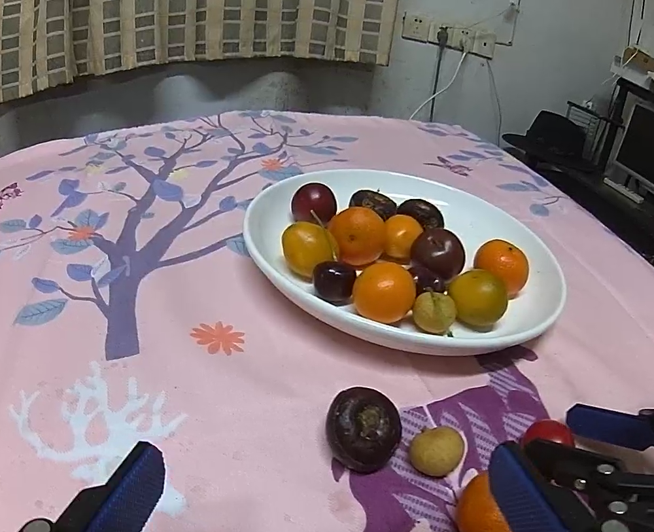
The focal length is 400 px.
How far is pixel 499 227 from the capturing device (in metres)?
0.370

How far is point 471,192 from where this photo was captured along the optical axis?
0.485 metres

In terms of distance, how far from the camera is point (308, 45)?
854mm

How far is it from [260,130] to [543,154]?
3.115 feet

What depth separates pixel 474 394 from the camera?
0.212 m

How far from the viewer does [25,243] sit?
0.992 feet

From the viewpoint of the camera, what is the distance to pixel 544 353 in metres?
0.249

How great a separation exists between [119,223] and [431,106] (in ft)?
3.611

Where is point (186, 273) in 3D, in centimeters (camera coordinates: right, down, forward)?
(-10.4, 0.4, 28.5)

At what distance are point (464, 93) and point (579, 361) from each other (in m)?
1.185

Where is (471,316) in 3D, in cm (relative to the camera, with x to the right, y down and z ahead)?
(9.2, 3.0, 24.5)

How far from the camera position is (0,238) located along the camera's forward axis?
0.307 meters

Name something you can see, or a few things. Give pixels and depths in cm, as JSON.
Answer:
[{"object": "small tan fruit", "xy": [435, 451], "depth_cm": 16.3}, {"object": "white oval plate", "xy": [539, 323], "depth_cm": 23.1}, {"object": "dark purple fruit", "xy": [364, 428], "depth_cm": 16.8}, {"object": "red tomato", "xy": [548, 431], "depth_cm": 16.9}]

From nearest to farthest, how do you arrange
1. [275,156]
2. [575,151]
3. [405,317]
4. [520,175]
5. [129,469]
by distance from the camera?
[129,469]
[405,317]
[275,156]
[520,175]
[575,151]

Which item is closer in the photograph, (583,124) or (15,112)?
(15,112)

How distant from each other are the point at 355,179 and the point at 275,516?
326mm

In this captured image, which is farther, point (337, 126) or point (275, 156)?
point (337, 126)

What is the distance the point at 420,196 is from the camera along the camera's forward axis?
41.0 centimetres
